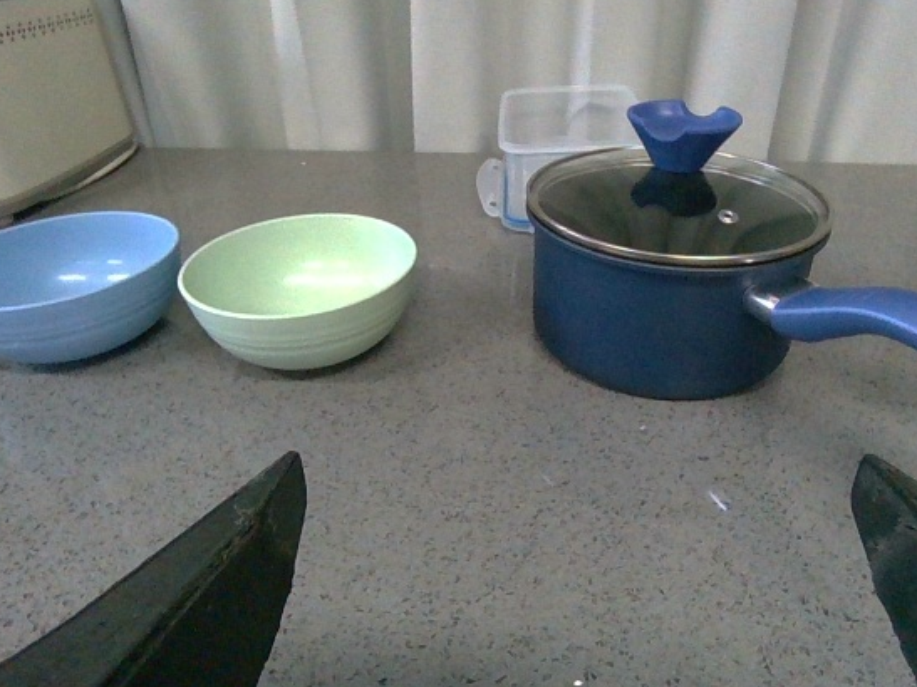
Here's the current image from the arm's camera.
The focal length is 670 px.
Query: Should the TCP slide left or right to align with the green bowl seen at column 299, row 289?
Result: Left
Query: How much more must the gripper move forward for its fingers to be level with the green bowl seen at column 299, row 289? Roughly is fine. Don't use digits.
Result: Three hundred twelve millimetres
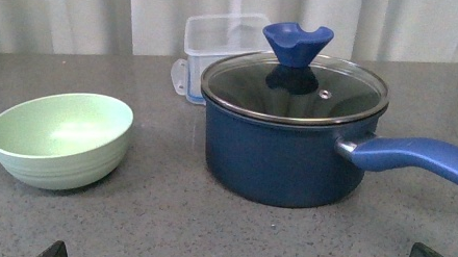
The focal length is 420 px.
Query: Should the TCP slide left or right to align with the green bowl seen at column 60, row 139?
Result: Left
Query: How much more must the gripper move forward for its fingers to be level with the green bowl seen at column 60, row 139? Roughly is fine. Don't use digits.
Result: Three hundred fourteen millimetres
